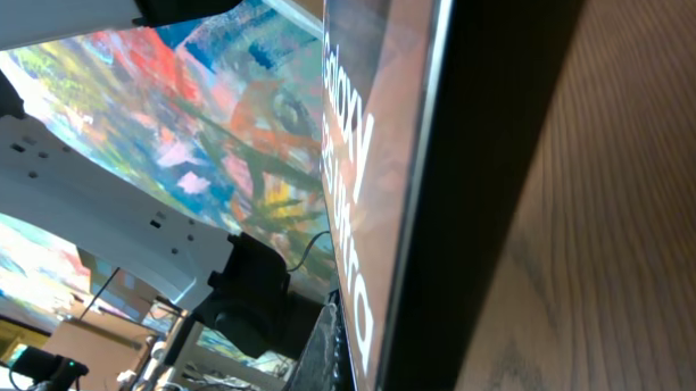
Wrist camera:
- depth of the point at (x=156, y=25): 6.6in
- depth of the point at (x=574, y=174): 10.3in
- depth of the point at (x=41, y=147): 10.7in
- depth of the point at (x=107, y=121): 43.6in
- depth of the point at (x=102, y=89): 40.1in
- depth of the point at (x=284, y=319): 14.0in
